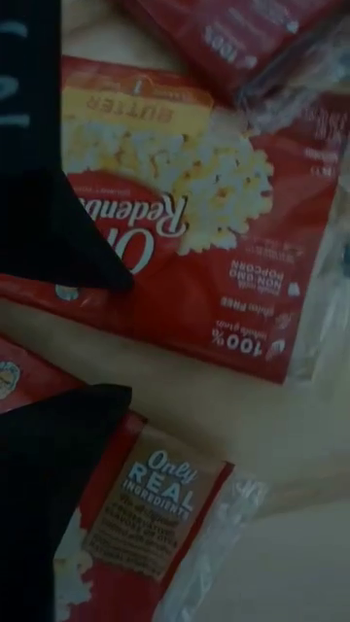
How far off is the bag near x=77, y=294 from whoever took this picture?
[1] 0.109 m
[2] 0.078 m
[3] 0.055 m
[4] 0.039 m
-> 1
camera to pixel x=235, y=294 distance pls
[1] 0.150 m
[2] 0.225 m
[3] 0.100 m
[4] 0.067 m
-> 3
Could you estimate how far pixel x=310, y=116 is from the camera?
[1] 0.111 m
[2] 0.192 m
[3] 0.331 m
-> 1
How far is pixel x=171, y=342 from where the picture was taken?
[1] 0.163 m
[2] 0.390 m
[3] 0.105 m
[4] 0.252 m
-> 3
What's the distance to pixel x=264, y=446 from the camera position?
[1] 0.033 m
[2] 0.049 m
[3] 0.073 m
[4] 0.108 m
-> 4
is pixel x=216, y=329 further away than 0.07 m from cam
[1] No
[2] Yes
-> 2
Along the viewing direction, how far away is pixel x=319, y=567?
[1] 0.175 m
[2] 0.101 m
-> 2
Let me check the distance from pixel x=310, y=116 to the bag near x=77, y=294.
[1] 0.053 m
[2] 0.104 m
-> 2
